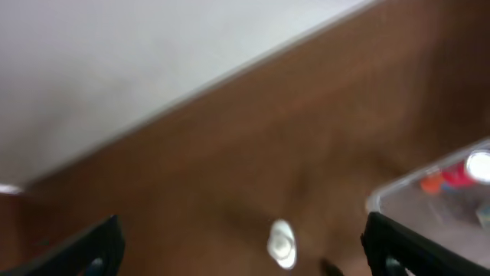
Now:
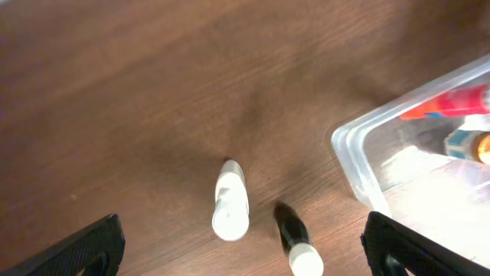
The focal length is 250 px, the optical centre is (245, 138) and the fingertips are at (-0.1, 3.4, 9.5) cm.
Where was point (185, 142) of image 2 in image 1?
[250, 205]
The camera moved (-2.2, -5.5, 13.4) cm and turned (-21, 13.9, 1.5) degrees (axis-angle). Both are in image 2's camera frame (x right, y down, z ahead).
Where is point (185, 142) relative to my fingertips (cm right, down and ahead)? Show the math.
In image 1: (250, 205)
Lens distortion: small
Corrected for the turn = (250, 205) rotated by (21, -13.9, -1.5) degrees = (189, 112)
Disparity in y = 112 − 142 = -30 px
Pixels from centre = 112 − 138 = -26 px
Depth = (focal length × move down − pixels from centre × move ahead) ÷ disparity = (250 × (-5.5) − (-26) × 13.4) ÷ (-30) = (-1375 − (-348.4)) ÷ (-30) = -1026.6 ÷ (-30) = 34.2 cm
Right of the camera = (x − centre x) × depth ÷ focal length = (185 − 245) × 34.2 ÷ 250 = -8.2 cm
Down from the camera = (y − centre y) × depth ÷ focal length = (142 − 138) × 34.2 ÷ 250 = 0.5 cm
From the fingertips = (right, down, depth) − fingertips = (-8.2, 0.5, 34.2) − (-0.1, 3.4, 9.5) = (-8.1, -2.9, 24.7) cm
Between the fingers? no
